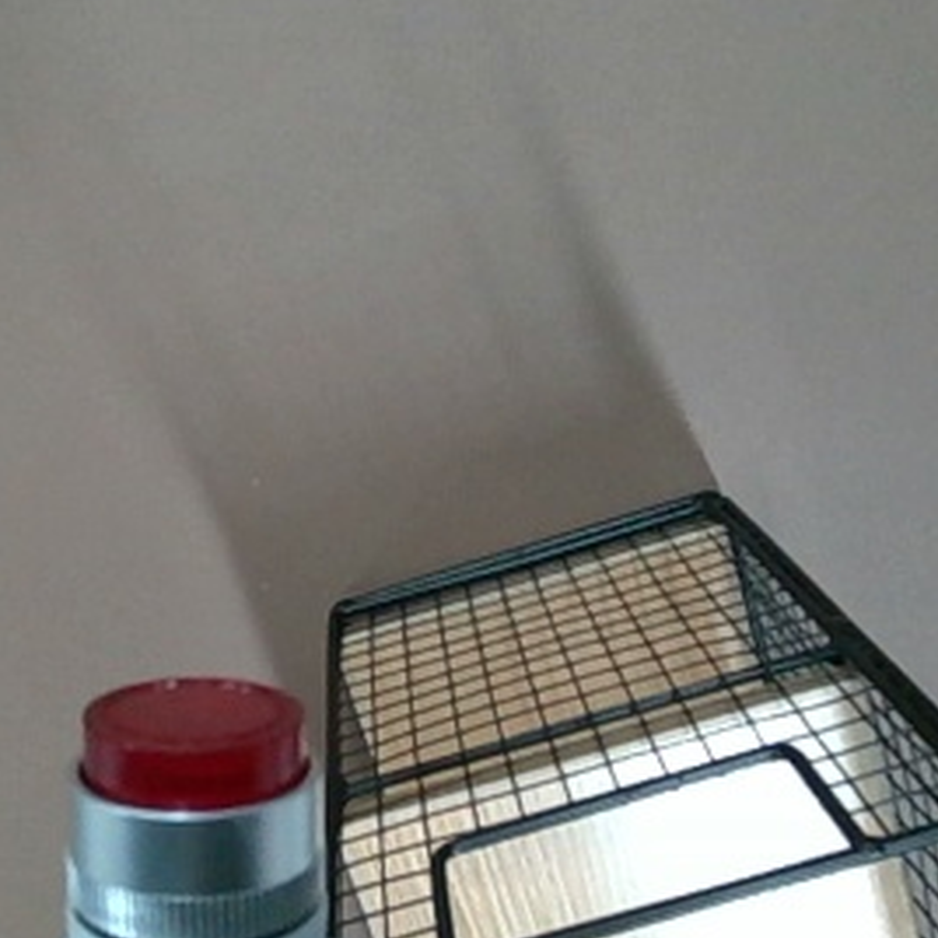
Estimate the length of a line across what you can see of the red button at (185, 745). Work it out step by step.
Actual size ≈ 2.2 cm
Endpoints: (85, 745), (302, 745)
Size in the image = 302 − 85 = 217 px
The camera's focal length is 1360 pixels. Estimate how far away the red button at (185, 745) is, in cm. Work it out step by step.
Depth = focal length × actual size / size in the image = 1360 × 2.2 / 217 = 13.8 cm
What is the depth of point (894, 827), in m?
0.33
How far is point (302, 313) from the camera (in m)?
0.50
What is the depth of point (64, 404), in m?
0.52
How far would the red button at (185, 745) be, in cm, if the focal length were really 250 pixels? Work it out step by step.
Depth = focal length × actual size / size in the image = 250 × 2.2 / 217 = 2.5 cm
